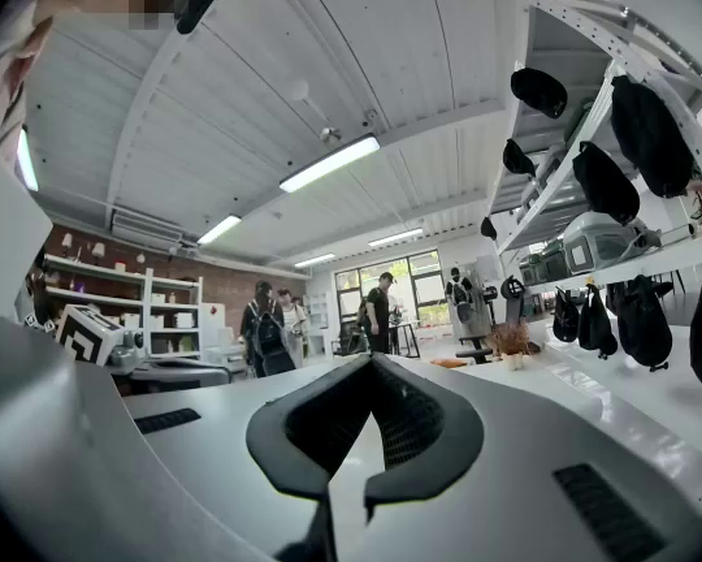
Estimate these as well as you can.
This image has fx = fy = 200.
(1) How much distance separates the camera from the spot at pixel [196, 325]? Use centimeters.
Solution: around 324.2 cm
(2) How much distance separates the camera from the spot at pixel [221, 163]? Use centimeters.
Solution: around 195.0 cm
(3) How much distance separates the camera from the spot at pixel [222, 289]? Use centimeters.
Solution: around 424.5 cm
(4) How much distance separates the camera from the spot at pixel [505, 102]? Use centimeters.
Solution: around 110.7 cm
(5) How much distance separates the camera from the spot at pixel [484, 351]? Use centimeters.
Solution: around 105.5 cm
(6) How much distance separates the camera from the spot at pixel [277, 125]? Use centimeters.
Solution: around 160.4 cm
